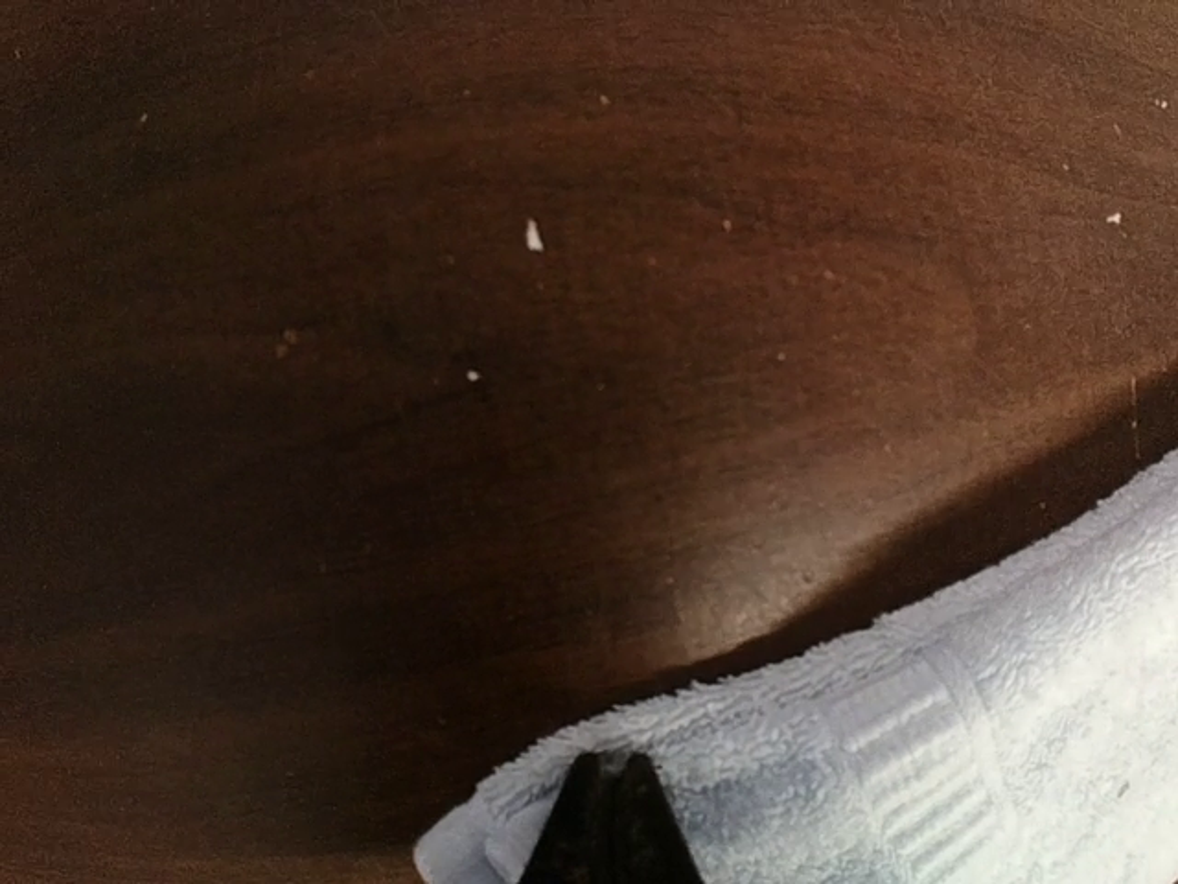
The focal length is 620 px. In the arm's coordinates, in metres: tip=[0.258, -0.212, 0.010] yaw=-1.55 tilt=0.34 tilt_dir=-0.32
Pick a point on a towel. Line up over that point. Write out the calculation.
Towel: pixel (983, 737)
Spot straight below the gripper: (611, 781)
Gap right in the image ≈ 0.068 m
Gap up in the image ≈ 0.003 m
Image right, in the arm's axes = (cos(yaw), sin(yaw)) = (cos(-1.55), sin(-1.55)) = (0.021, -1.000)
Image up, in the arm's axes = (-sin(yaw), cos(yaw)) = (1.000, 0.021)
Move = gap right × image right + gap up × image up = 0.068 × (0.021, -1.000) + 0.003 × (1.000, 0.021) = (0.004, -0.068) m
Target = tip + move = (0.258, -0.212) + (0.004, -0.068) = (0.262, -0.280) m
Length of the move = √(0.004² + (-0.068)²) = 0.068 m
Lined up before the move (within 0.02 m)? 0.068 ≥ 0.02, so no
